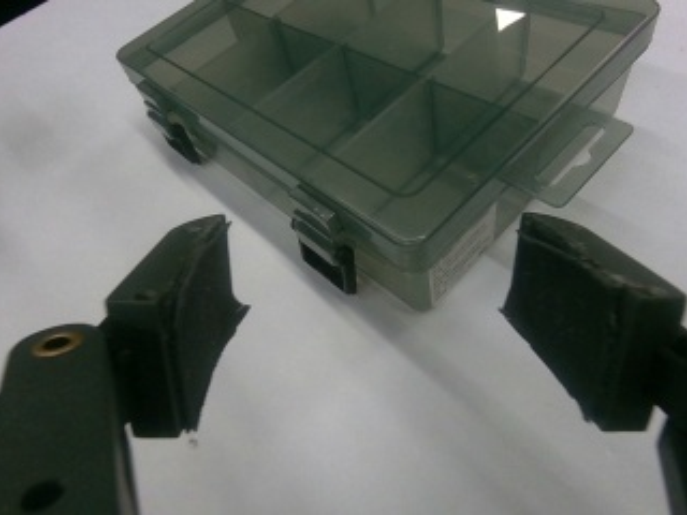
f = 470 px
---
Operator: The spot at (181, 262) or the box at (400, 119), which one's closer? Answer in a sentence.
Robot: Of the spot at (181, 262) and the box at (400, 119), the one nearer the lens is the spot at (181, 262).
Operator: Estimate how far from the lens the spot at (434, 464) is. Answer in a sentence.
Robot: The distance between the lens and the spot at (434, 464) is 13.7 centimeters.
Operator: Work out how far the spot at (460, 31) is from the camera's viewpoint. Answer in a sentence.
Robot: The z-distance from the camera to the spot at (460, 31) is 23.2 centimeters.
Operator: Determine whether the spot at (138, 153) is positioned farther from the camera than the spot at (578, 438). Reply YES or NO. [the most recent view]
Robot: YES
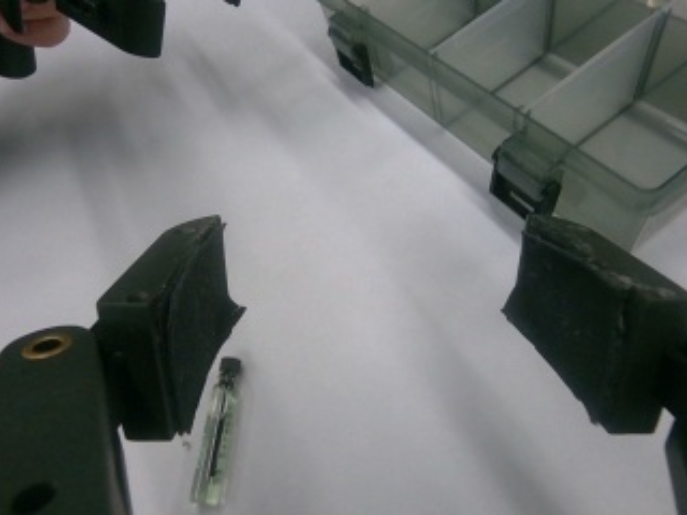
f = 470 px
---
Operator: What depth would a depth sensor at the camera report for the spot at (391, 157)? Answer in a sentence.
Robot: The distance from the camera to the spot at (391, 157) comes out to 21.6 centimeters.
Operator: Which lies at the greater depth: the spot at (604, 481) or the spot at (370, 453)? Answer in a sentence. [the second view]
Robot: As for the spot at (604, 481) and the spot at (370, 453), the farther away is the spot at (370, 453).
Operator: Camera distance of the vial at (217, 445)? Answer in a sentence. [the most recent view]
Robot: Relative to the camera, the vial at (217, 445) sits at a depth of 16.5 centimeters.
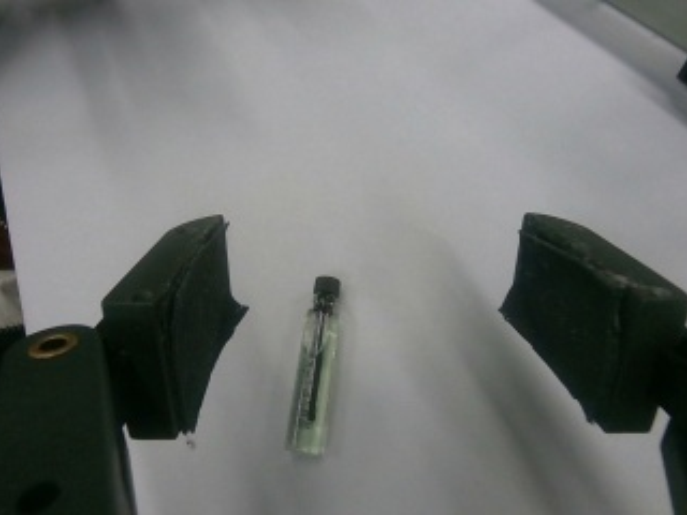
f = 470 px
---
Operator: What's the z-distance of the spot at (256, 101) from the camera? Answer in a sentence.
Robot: In this image, the depth of the spot at (256, 101) is roughly 19.5 centimeters.
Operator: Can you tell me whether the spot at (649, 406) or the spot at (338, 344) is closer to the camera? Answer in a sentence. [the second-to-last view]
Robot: Of the spot at (649, 406) and the spot at (338, 344), nearest the camera position is the spot at (649, 406).
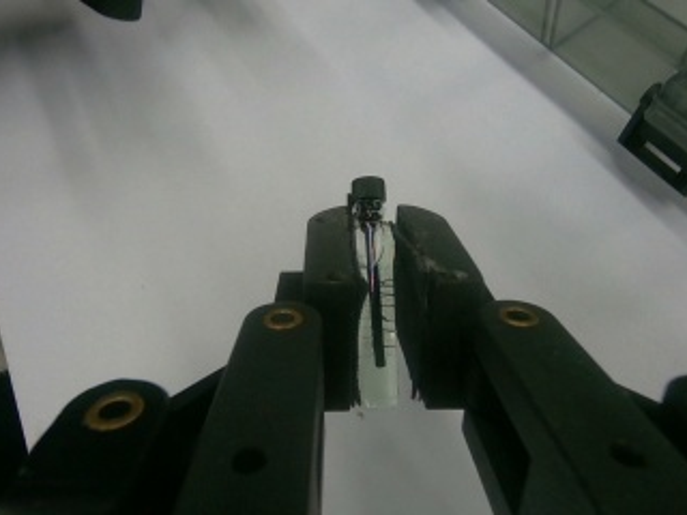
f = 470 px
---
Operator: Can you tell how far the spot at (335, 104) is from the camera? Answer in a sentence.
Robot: The camera sees the spot at (335, 104) at a depth of 18.9 centimeters.
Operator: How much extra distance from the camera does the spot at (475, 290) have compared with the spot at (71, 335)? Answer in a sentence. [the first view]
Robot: The additional distance from the camera to the spot at (475, 290), beyond the spot at (71, 335), is 9.7 centimeters.
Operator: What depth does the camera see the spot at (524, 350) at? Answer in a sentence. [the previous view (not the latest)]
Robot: From where the picture was taken, the spot at (524, 350) is about 12.7 centimeters away.
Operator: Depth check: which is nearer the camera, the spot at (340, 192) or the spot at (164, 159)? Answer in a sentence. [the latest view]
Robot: In the depth comparison of the spot at (340, 192) and the spot at (164, 159), the closer one is the spot at (340, 192).
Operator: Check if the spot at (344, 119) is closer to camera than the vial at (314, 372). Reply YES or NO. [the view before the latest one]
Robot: NO
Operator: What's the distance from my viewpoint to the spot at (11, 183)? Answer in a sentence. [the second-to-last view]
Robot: From where the picture was taken, the spot at (11, 183) is about 22.3 centimeters away.
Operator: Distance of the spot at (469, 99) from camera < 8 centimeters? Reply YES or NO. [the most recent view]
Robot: NO
